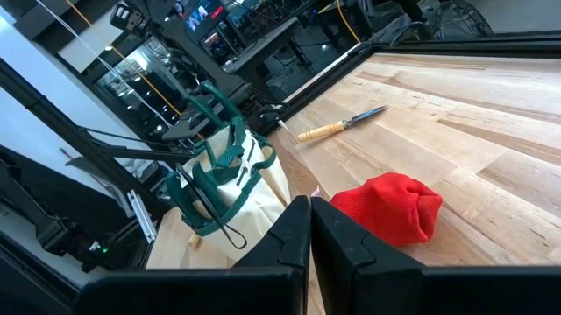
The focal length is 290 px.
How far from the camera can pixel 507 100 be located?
1.104 feet

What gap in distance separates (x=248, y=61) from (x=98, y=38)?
9.818 feet

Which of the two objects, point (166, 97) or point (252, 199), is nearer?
point (252, 199)

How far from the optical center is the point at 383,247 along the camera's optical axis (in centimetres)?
6.6

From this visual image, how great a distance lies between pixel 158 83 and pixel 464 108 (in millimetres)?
3749

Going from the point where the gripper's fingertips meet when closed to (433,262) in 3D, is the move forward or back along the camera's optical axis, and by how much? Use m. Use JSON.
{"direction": "forward", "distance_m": 0.138}

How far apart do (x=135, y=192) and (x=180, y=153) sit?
0.521 feet

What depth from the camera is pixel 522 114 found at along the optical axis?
30.8 centimetres

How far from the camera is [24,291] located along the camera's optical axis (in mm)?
2145

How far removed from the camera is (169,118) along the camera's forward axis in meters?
3.676

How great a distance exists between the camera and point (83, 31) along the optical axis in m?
3.191

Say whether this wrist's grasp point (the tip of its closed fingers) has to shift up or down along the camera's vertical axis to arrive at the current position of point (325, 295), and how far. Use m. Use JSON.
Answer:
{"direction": "down", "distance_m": 0.021}

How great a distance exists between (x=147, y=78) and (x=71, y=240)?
316.2 centimetres

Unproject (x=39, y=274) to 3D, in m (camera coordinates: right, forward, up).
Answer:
(-2.002, 2.269, -0.935)

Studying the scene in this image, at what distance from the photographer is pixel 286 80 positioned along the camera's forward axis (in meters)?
3.707

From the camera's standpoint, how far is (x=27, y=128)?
9.598ft

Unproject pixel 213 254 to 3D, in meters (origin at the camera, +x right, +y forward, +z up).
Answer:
(-0.124, 0.477, -0.161)

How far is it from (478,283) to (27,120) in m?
4.003

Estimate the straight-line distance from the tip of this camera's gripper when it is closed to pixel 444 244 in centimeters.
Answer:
20.3

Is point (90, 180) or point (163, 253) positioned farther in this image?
point (90, 180)

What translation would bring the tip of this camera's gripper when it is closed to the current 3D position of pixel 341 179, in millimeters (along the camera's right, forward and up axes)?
(69, 309, -13)

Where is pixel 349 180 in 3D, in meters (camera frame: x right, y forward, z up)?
(0.089, 0.407, -0.032)

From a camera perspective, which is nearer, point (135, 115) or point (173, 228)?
point (173, 228)

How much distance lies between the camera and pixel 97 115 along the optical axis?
336.8 cm

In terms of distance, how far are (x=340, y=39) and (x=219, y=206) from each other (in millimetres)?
3793

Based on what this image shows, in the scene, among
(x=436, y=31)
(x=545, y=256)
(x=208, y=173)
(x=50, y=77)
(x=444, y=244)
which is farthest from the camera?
(x=50, y=77)

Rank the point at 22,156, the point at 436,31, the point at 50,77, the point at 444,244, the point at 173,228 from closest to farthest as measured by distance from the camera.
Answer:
the point at 444,244, the point at 173,228, the point at 436,31, the point at 22,156, the point at 50,77
